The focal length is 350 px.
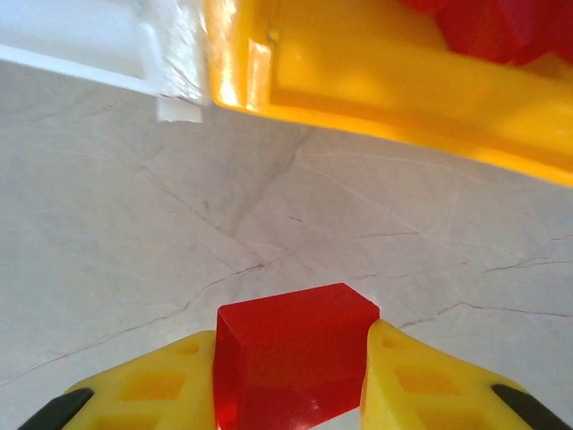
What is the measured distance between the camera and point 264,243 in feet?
0.448

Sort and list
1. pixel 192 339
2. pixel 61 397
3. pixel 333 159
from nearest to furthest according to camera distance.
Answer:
pixel 61 397 < pixel 192 339 < pixel 333 159

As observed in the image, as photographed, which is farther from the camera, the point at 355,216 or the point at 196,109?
the point at 355,216

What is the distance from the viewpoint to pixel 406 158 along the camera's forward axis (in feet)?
0.418

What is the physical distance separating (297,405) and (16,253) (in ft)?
0.419

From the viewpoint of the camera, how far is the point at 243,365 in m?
0.074

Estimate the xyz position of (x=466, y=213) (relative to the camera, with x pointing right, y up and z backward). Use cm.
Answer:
(7.0, 0.1, -13.3)

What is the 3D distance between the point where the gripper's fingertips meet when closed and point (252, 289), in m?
0.051

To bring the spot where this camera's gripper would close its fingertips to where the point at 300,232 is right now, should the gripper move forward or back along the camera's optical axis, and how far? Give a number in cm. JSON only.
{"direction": "forward", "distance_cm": 4.3}

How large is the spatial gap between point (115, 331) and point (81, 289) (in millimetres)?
23

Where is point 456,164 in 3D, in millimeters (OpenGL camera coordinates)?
(64, 19, -128)

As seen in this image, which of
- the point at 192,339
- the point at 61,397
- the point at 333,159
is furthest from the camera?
the point at 333,159

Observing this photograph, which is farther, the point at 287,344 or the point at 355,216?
the point at 355,216

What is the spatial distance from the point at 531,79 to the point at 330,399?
0.088 m

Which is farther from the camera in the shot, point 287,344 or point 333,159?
point 333,159

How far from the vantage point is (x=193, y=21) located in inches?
2.74

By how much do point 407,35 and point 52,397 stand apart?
0.671 ft

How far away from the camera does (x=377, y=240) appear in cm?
13.6

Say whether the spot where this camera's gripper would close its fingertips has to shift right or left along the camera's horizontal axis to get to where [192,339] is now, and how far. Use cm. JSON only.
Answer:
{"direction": "left", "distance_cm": 2.3}

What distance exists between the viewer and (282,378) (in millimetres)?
78

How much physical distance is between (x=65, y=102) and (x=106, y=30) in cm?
5.7

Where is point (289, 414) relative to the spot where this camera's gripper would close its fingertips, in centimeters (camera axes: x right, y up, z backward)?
(0.0, -1.1, 1.2)

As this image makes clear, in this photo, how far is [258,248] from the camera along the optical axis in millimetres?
137

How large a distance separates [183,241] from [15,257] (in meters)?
0.069

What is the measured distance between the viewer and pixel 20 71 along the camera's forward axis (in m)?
0.121

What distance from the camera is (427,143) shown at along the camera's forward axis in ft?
0.309

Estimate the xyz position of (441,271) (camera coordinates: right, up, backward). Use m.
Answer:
(0.063, -0.022, -0.139)
